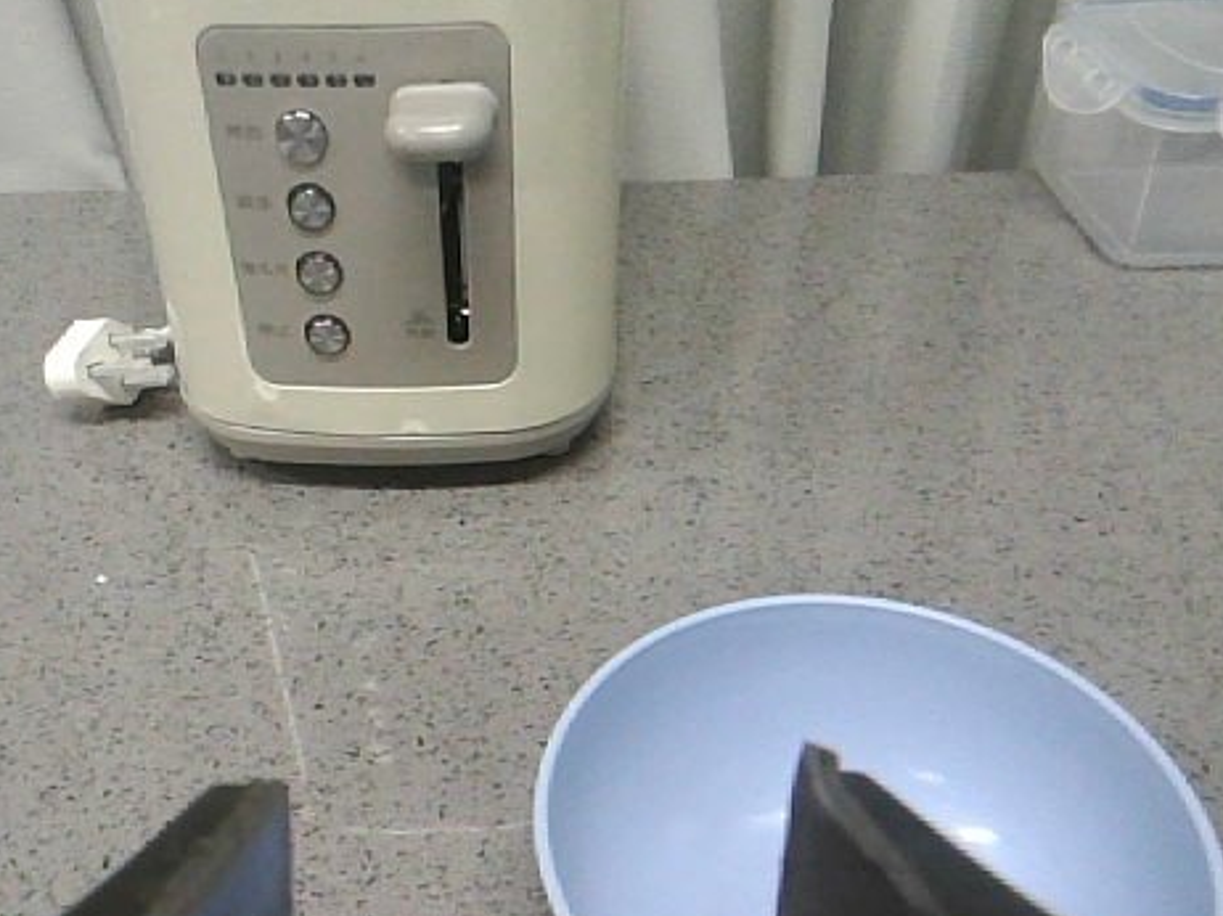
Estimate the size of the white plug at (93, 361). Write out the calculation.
Real size ≈ 3.6 cm
Endpoints: (46, 361), (154, 361)
Size in pixels = 154 - 46 = 108 px
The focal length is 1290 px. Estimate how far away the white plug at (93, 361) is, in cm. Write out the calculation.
Distance from the camera = focal length · real size / size in pixels = 1290 · 3.6 / 108 = 43.0 cm
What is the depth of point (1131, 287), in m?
0.539
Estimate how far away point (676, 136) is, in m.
0.621
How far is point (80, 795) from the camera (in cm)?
33.9
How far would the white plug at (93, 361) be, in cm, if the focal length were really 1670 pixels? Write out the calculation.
Distance from the camera = focal length · real size / size in pixels = 1670 · 3.6 / 108 = 55.7 cm
